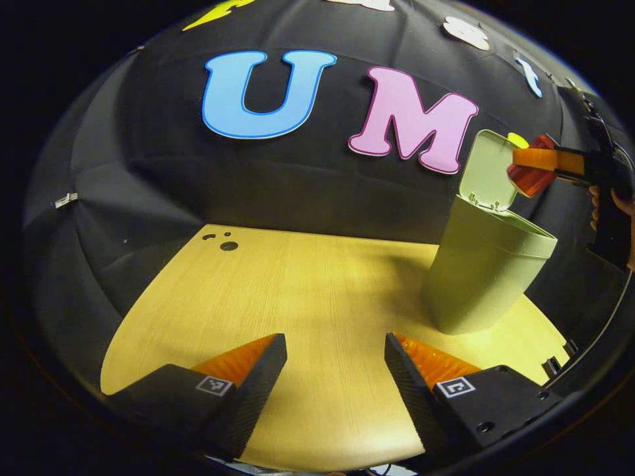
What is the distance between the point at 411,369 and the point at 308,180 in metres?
0.556

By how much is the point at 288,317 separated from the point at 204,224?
471 mm

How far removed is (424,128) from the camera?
0.469 meters

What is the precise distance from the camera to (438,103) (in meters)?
0.413

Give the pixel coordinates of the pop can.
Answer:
[531, 174]

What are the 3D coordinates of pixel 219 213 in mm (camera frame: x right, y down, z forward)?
(-313, -91, 619)

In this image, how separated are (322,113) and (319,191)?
0.252 meters

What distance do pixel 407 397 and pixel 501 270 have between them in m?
0.307

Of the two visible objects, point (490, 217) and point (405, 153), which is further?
point (405, 153)

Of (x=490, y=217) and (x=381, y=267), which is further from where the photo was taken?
(x=381, y=267)

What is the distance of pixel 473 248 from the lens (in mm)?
304

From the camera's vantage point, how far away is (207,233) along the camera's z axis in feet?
2.145

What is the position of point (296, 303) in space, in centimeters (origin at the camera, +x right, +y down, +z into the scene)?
(-4.6, 15.8, 43.3)

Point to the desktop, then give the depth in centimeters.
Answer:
[280,291], 46.1 centimeters

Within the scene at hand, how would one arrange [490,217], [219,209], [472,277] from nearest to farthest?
[490,217] → [472,277] → [219,209]

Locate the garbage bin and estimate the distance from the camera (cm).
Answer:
(483, 278), 27.5 cm

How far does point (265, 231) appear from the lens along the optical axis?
0.717 m

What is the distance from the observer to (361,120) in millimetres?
469

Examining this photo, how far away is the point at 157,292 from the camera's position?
0.377 metres

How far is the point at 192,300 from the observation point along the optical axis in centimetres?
38.4
